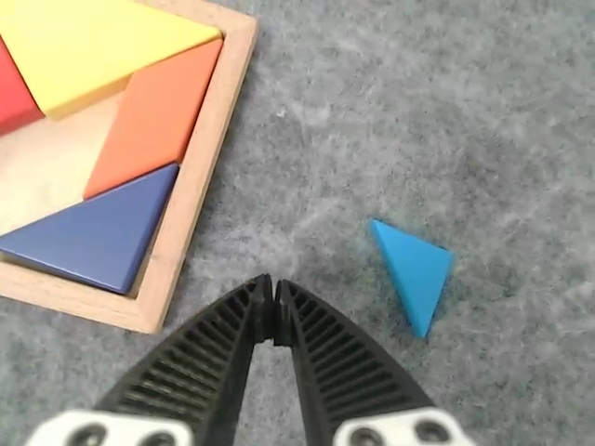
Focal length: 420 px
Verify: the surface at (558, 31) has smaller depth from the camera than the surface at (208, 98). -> no
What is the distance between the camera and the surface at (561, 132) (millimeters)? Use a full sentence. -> From the lens, the surface at (561, 132) is about 181 mm away.
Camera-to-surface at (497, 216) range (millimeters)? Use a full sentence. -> The camera sees the surface at (497, 216) at a depth of 172 mm.
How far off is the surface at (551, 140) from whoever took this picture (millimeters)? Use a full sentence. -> In this image, the depth of the surface at (551, 140) is roughly 180 mm.
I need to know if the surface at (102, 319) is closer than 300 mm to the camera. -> yes
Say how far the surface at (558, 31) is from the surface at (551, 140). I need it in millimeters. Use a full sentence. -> Going straight from the surface at (558, 31) to the surface at (551, 140) covers 52 mm.
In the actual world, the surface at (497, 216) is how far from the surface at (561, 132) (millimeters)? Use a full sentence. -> The 3D distance between the surface at (497, 216) and the surface at (561, 132) comes to 48 mm.
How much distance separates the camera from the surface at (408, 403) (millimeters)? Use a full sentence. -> The camera sees the surface at (408, 403) at a depth of 81 mm.
